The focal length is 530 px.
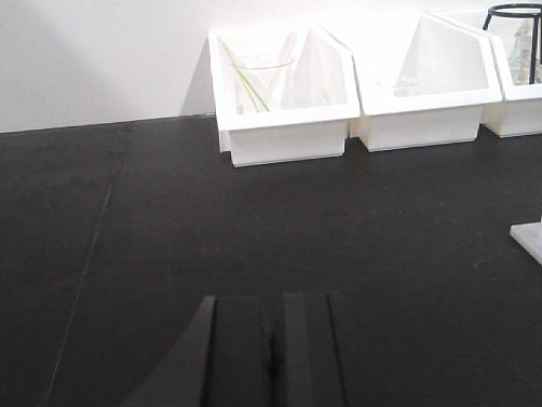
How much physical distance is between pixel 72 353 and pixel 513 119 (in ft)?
1.749

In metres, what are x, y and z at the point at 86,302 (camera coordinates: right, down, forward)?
(-0.142, 0.077, 0.412)

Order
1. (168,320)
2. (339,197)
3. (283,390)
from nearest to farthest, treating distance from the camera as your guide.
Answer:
1. (283,390)
2. (168,320)
3. (339,197)

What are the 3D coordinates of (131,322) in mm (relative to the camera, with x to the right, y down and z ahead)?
(-102, 86, 388)

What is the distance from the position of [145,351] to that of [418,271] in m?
0.214

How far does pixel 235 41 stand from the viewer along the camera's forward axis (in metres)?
0.745

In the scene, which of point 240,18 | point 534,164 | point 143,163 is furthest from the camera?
point 240,18

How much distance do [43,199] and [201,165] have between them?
0.175m

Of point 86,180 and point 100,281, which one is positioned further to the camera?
point 86,180

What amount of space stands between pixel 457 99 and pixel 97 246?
1.334 ft

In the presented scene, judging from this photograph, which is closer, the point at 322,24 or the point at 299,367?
the point at 299,367

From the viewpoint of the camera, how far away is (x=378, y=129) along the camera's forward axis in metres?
0.610

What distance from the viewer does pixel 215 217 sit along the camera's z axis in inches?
20.35

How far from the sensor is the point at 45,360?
0.359 meters

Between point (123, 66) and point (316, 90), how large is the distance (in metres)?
0.275

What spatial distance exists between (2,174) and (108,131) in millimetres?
161

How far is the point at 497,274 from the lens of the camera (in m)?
0.411

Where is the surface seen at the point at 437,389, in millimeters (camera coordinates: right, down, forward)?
(99, 110, 318)

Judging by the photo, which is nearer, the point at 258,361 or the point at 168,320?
the point at 258,361

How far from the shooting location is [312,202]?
531 mm

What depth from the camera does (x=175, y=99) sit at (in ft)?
2.571

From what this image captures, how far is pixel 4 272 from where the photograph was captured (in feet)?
1.491

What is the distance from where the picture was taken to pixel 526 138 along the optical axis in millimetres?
637
